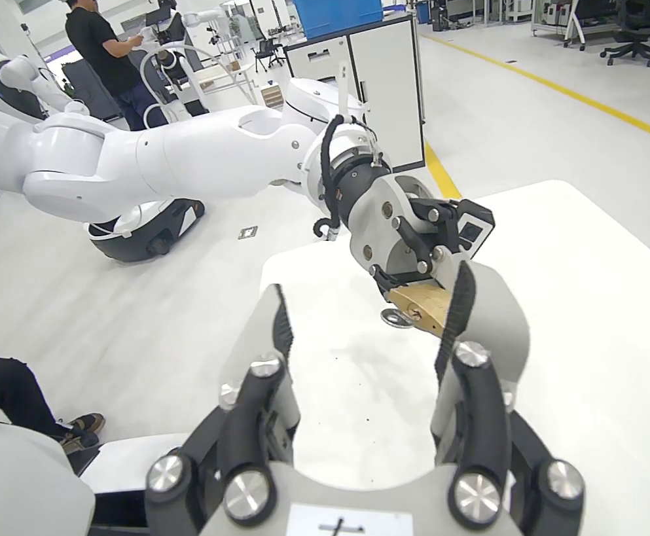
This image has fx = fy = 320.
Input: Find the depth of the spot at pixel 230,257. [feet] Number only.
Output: 7.2
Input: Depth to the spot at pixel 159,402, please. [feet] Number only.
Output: 4.8
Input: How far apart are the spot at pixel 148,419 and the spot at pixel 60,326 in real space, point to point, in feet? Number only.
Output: 4.7
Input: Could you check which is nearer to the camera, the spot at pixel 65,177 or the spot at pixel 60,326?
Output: spot at pixel 65,177
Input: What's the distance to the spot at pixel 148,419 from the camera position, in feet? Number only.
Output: 4.6
